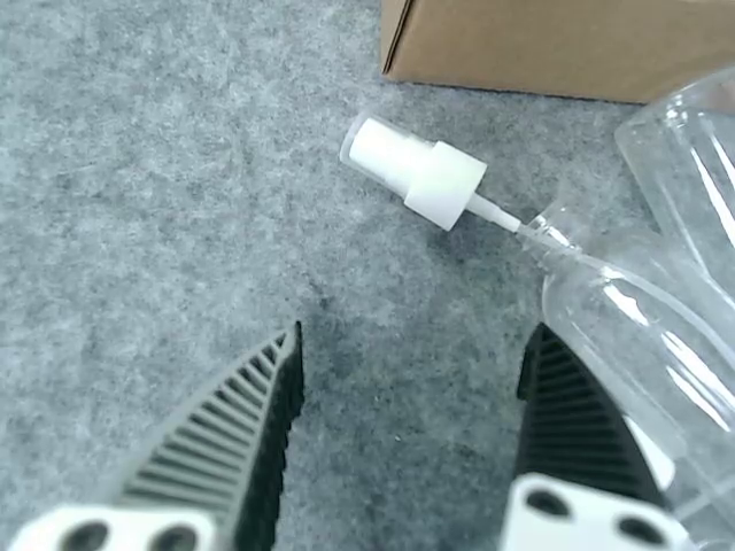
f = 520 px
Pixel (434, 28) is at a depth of 13.3 cm.
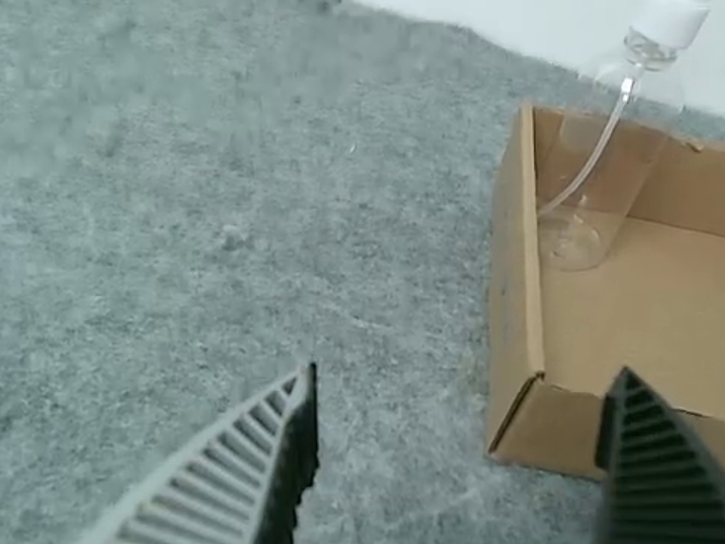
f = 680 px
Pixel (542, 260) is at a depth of 30.8 cm.
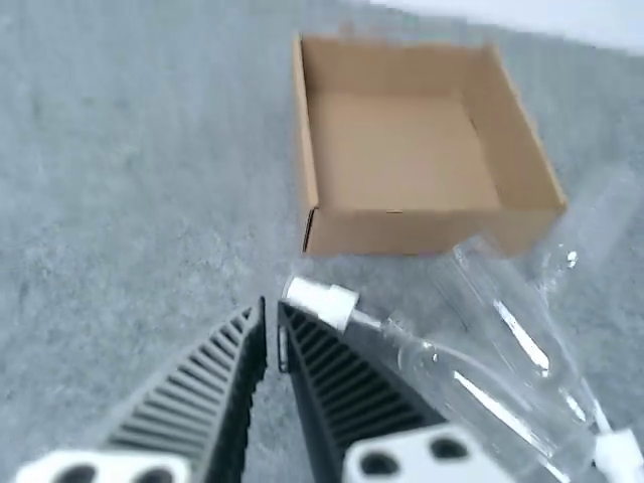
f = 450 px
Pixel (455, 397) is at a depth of 25.8 cm.
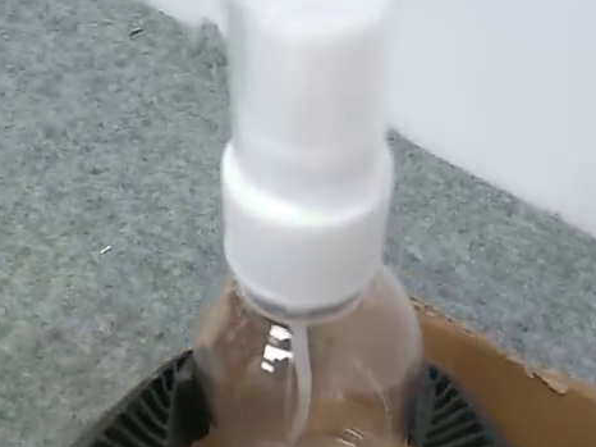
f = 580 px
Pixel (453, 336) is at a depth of 14.8 cm.
